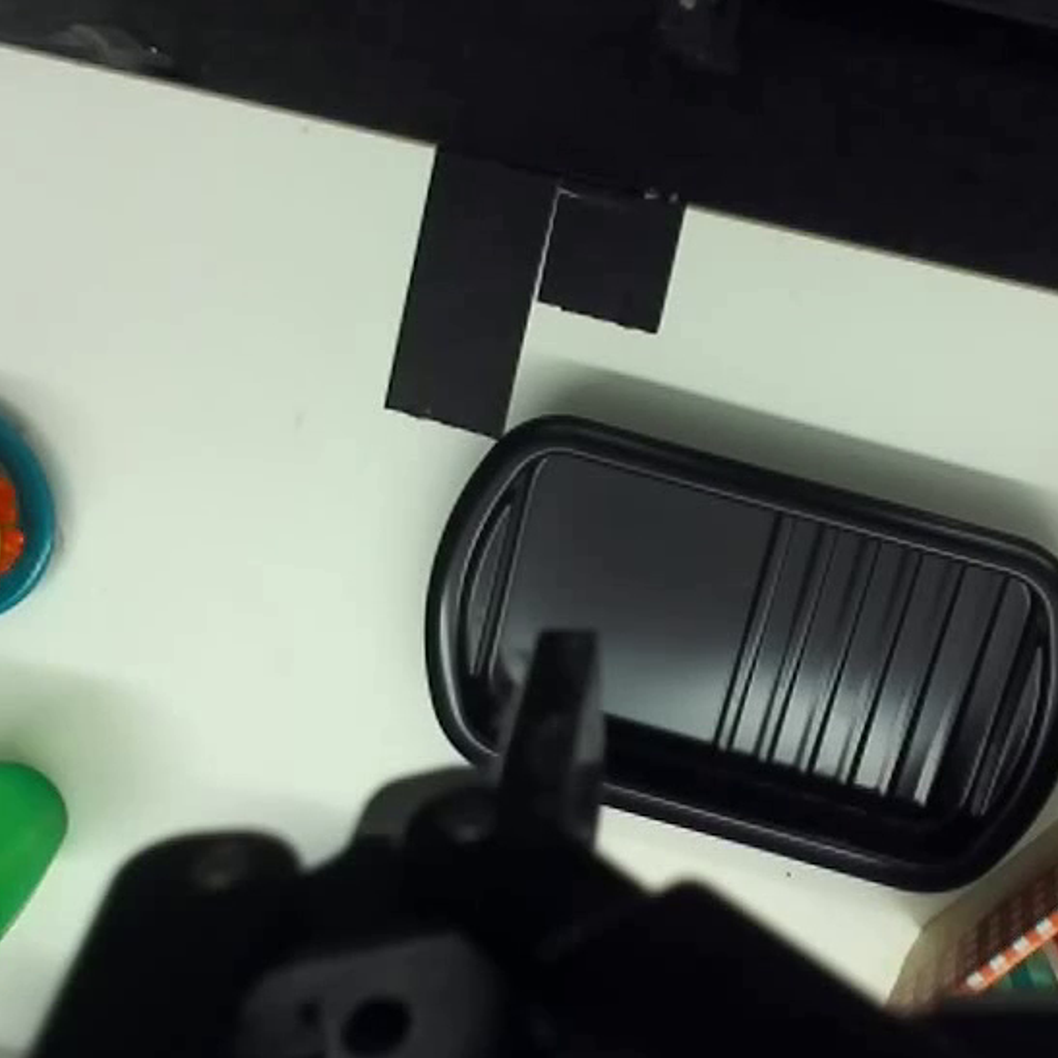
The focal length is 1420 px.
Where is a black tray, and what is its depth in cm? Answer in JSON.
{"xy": [838, 631], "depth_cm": 58.0}
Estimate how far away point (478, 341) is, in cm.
57.2
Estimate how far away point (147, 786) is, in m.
0.64
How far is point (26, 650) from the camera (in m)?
0.63
